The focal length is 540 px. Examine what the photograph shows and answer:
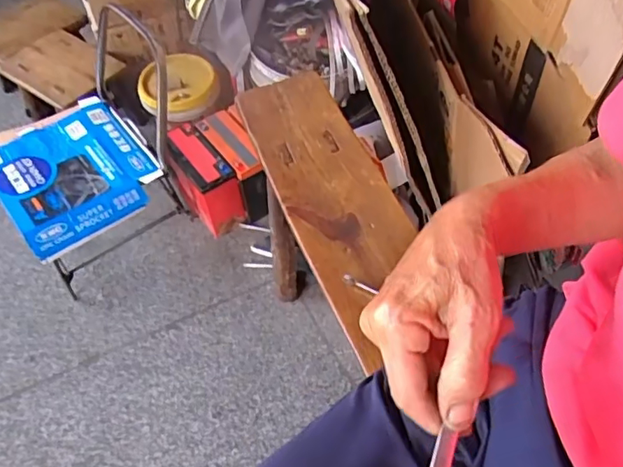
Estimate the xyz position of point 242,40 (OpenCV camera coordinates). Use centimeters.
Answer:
(-13.3, -37.8, 107.5)

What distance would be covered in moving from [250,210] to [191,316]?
25.7 centimetres

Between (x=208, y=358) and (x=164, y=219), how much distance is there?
0.34 m

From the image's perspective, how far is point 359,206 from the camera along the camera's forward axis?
73.6 cm

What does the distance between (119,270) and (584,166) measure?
103.0cm

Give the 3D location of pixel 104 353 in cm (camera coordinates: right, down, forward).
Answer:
(-39.7, 23.1, 107.3)

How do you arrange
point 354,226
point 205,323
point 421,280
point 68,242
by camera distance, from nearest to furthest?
point 421,280 < point 354,226 < point 68,242 < point 205,323

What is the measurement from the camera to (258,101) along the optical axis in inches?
33.59

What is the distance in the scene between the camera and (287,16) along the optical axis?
3.430ft

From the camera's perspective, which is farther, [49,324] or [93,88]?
[93,88]

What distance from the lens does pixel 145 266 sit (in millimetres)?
1182

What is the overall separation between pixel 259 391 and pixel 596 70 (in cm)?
76.6

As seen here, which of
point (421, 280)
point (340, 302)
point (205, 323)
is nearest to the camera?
point (421, 280)

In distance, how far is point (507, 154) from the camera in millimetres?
560

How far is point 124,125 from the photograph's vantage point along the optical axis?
1138 mm

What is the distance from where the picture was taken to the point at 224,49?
44.15 inches

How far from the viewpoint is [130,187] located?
1.04 metres

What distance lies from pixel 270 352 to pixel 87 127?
58.6 cm

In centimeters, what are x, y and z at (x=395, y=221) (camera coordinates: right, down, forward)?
(11.3, -1.6, 72.4)

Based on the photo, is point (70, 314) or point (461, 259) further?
point (70, 314)

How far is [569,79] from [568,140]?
0.247 feet

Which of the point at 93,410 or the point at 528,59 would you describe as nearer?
the point at 528,59

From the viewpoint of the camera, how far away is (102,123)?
3.743 ft
